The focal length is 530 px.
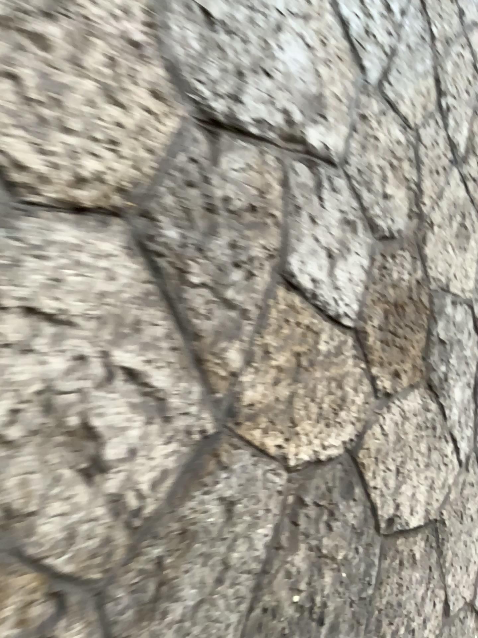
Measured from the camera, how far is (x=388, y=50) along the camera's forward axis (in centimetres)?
137

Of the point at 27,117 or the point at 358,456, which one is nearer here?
the point at 27,117

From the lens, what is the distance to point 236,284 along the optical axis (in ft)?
3.09

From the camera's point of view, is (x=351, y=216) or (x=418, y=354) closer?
(x=351, y=216)

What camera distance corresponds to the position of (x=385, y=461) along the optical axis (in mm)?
1359

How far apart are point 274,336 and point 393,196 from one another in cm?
59

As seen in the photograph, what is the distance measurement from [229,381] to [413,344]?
0.71 metres

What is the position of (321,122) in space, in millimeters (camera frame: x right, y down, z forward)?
(177, -404, 1139)

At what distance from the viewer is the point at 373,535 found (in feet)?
4.30

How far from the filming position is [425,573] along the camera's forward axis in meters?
1.53

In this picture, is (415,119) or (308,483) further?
(415,119)

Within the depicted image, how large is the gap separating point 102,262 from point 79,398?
0.63 feet

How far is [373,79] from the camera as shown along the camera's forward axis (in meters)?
1.31

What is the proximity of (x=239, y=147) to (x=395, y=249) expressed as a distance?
0.61 metres

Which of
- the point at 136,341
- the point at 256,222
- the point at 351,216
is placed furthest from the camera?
the point at 351,216

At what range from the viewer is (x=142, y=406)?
2.61 feet

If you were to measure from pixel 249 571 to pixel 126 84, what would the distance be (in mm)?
843

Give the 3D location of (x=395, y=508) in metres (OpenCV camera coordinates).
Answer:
(0.41, 0.51, 1.40)

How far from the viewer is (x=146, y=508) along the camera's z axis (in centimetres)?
80

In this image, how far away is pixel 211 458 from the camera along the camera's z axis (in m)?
0.89

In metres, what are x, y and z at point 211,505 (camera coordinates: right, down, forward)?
(-0.04, 0.32, 0.89)

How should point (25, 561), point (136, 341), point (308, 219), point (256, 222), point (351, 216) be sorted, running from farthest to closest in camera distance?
point (351, 216)
point (308, 219)
point (256, 222)
point (136, 341)
point (25, 561)

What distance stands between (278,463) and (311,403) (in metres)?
0.15
